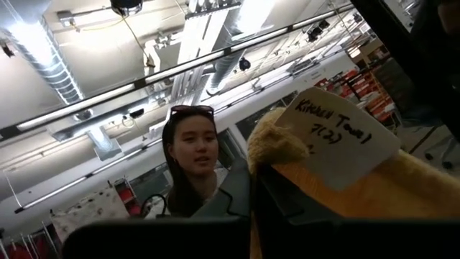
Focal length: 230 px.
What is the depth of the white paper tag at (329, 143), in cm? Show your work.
Physical span ≈ 3.6 cm
Edges: (308, 169), (360, 108)
Apparent span = √((360 − 308)² + (169 − 108)²) = 80 px
Depth = focal length × physical span ÷ apparent span = 230 × 3.6 ÷ 80 = 10.3 cm
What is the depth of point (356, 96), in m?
3.638
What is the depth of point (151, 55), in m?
2.838
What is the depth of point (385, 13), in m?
0.450
